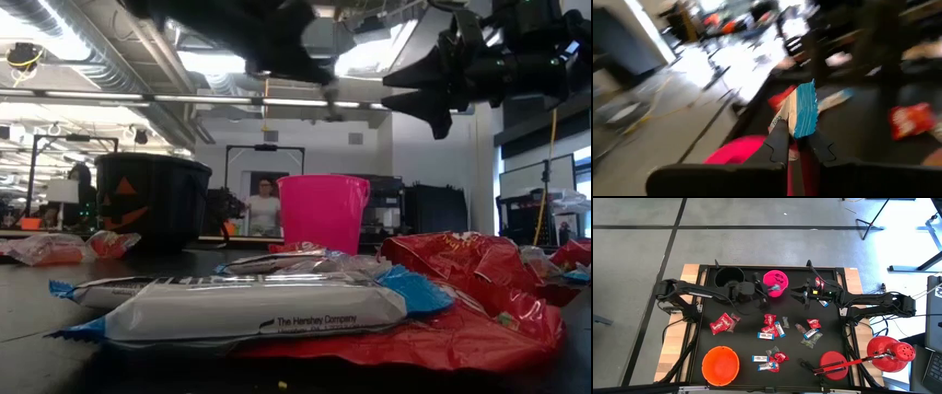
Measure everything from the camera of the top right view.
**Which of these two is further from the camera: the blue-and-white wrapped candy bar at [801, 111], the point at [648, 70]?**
the point at [648, 70]

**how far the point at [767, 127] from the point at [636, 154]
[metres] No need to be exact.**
2.3 m

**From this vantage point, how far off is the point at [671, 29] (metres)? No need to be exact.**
2.1 m

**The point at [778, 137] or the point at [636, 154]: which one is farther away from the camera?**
the point at [636, 154]

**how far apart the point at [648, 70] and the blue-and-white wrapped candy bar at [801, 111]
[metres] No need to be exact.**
5.0 m

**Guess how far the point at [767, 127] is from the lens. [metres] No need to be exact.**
0.5 m

